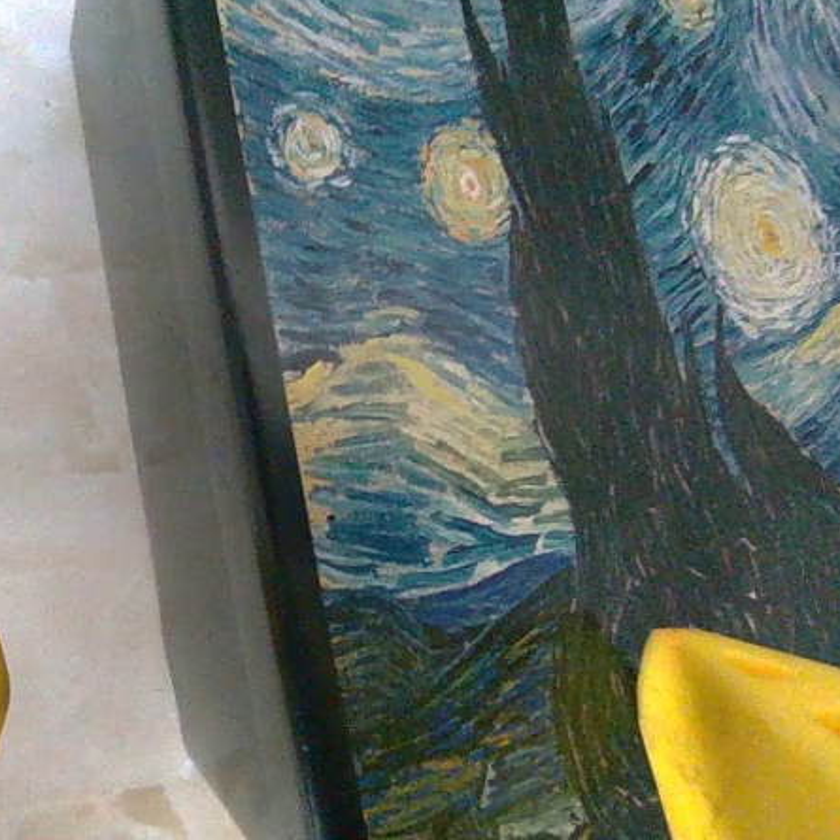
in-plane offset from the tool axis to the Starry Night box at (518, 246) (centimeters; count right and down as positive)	3, -5
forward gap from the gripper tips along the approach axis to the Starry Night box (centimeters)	3
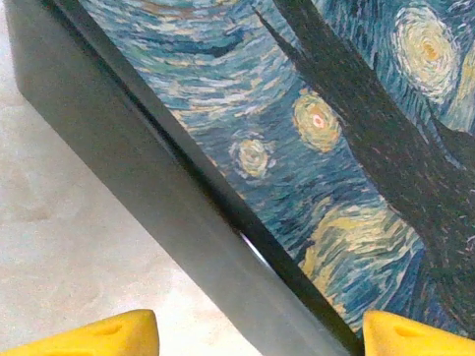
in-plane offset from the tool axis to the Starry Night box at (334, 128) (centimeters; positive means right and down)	2, -4
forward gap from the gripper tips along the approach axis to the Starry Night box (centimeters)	3
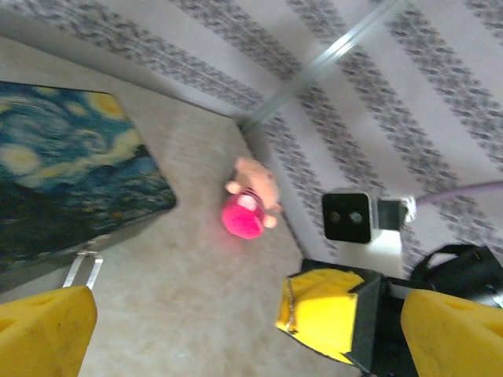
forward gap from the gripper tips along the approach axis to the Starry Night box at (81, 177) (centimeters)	21
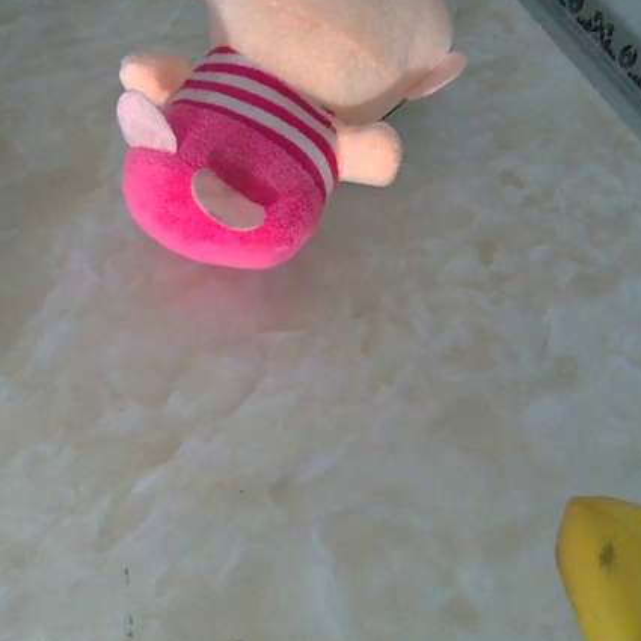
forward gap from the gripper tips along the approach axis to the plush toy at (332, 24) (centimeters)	20
